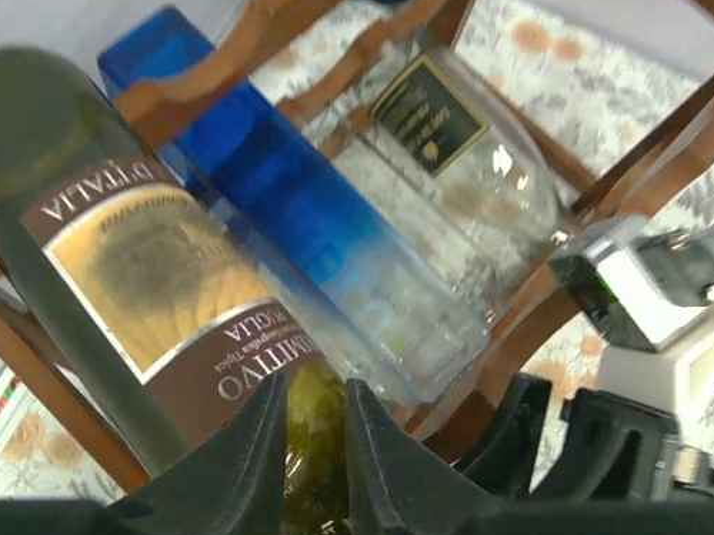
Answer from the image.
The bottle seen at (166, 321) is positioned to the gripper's left.
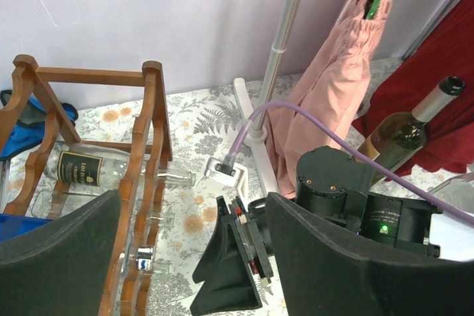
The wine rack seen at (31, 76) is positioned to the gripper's left.
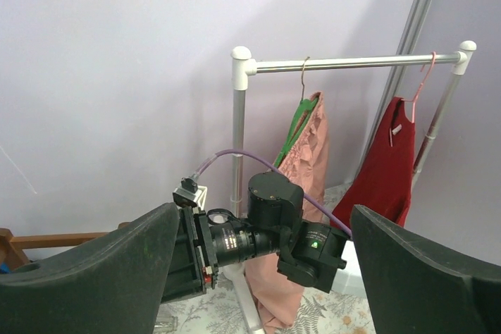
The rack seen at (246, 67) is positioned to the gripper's left.
